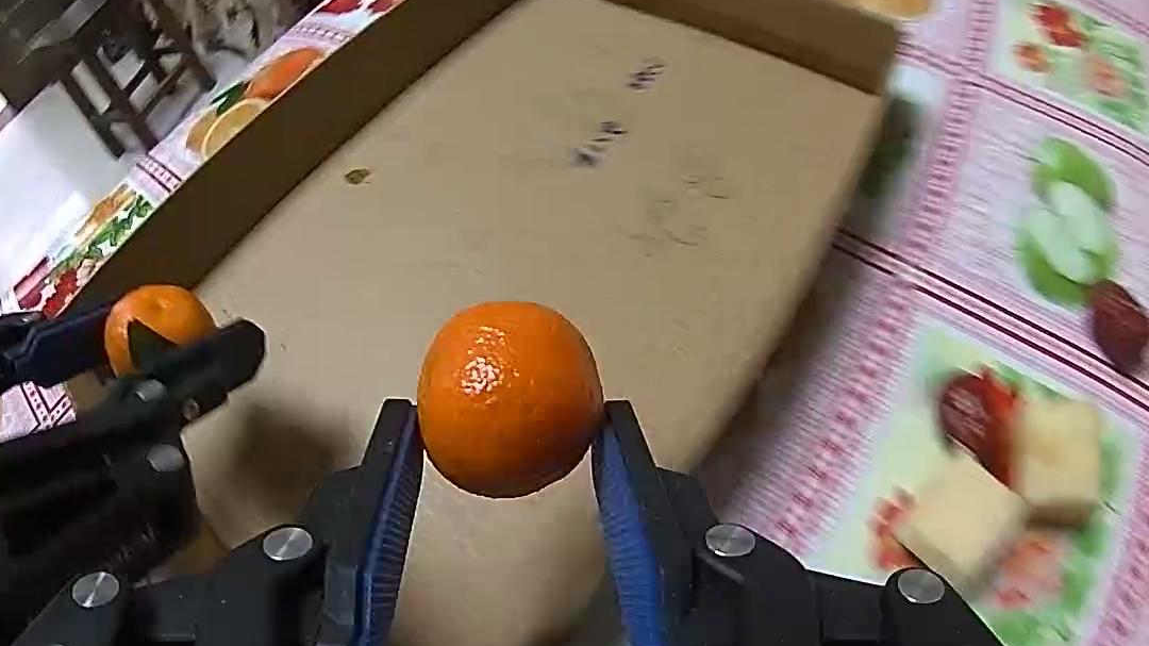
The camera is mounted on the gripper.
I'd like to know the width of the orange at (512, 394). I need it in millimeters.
32
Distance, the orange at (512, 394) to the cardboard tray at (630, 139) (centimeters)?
16.9
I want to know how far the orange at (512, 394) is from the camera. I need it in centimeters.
10.4
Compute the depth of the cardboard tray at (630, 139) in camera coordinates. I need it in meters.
0.251
